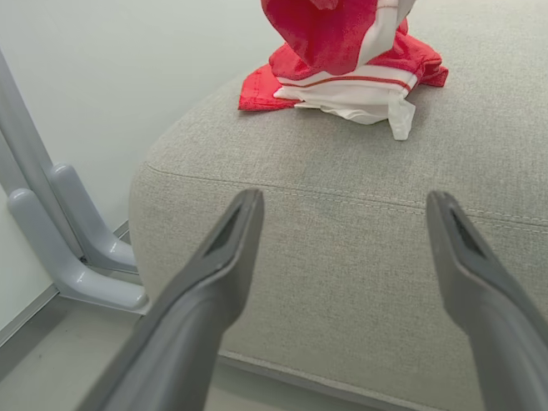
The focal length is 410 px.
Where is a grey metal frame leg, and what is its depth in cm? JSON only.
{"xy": [57, 245], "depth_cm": 58.3}
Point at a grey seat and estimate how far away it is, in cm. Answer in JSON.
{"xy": [466, 170], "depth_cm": 31.9}
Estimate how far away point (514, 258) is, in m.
0.29
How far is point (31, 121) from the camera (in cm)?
54.3
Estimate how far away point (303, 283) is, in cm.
34.4
